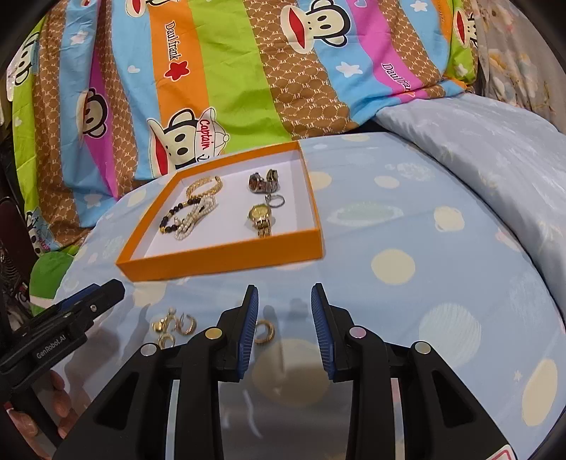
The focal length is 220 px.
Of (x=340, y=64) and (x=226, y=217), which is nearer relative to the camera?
(x=226, y=217)

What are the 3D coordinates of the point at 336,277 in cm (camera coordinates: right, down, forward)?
(3.9, 3.0, 15.9)

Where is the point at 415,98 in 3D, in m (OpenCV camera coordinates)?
(0.317, -0.338, 0.382)

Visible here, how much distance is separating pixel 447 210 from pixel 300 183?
177mm

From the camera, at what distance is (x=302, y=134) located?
0.422 metres

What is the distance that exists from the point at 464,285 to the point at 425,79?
59.5 centimetres

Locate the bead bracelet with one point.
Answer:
[173,217]

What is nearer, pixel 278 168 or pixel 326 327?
pixel 326 327

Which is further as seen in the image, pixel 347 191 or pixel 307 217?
pixel 347 191

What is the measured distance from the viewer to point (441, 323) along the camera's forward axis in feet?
0.359

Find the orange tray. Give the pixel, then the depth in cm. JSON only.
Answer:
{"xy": [226, 260], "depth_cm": 17.4}

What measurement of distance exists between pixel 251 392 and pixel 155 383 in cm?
7.9

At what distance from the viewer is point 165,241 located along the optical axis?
0.242 metres

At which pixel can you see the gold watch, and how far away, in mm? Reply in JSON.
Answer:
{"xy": [261, 217], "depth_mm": 210}

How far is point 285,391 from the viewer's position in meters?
0.107

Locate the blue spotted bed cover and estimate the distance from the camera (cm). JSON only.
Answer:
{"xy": [389, 226], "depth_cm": 18.4}

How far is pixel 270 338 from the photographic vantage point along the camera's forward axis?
0.441ft

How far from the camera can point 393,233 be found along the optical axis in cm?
17.7

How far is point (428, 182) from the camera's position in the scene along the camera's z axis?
8.65 inches

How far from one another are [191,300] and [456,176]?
340 millimetres

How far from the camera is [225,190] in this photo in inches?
11.77
